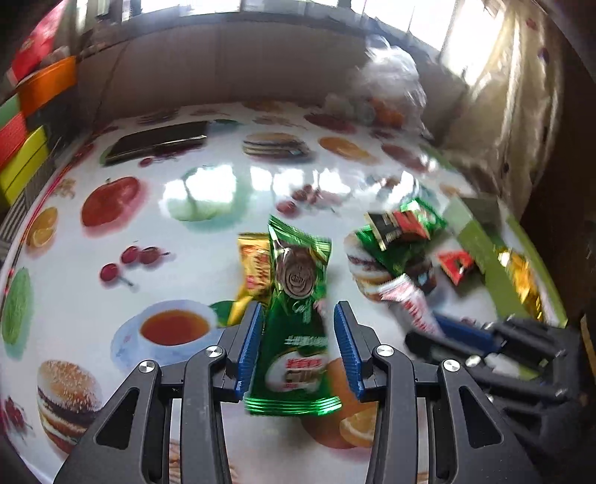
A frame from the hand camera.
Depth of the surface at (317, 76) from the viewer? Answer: 416 millimetres.
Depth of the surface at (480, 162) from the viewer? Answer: 492 millimetres.
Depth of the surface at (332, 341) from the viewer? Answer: 144 millimetres.
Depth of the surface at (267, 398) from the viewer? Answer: 94 millimetres.
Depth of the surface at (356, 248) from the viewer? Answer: 198 millimetres.
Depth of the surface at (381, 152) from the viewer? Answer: 335 millimetres.
